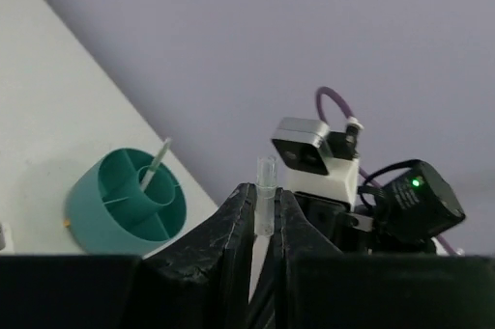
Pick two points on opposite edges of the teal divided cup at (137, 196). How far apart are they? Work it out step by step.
True size ≈ 15.3 cm
Edge pixels: (75, 239), (172, 174)
Size in the image = √((172 - 75)² + (239 - 174)²) = 117 px
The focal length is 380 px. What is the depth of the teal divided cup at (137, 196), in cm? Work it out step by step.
Depth = focal length · true size / size in the image = 380 · 15.3 / 117 = 49.7 cm
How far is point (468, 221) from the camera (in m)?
0.737
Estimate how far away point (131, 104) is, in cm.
75.5
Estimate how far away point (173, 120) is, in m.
0.795
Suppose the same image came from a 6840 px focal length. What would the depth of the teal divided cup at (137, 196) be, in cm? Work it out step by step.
Depth = focal length · true size / size in the image = 6840 · 15.3 / 117 = 894.5 cm
